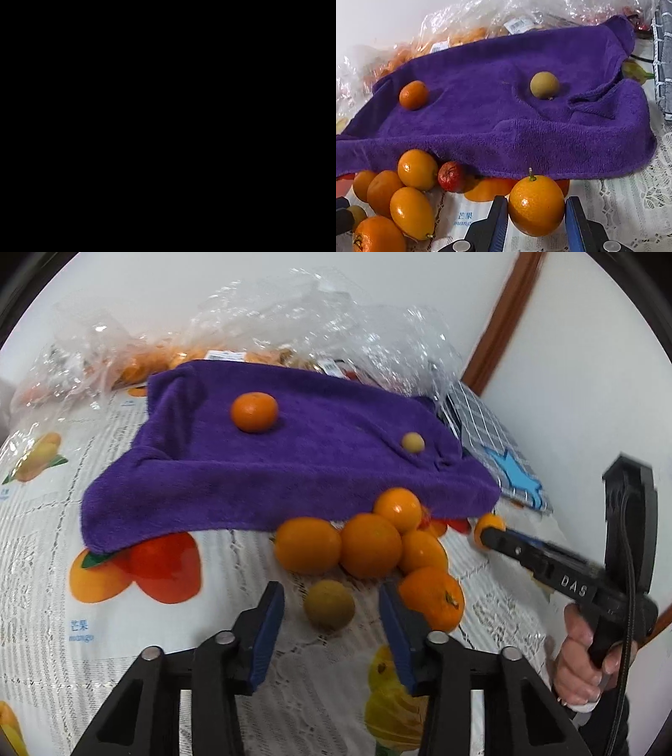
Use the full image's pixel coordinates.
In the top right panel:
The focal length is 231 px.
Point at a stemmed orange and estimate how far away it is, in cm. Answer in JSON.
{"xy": [536, 206], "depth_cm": 10.9}
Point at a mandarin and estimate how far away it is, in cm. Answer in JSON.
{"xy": [413, 94], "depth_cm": 25.7}
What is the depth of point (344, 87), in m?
0.337
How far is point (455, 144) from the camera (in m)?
0.156
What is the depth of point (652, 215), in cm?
12.5
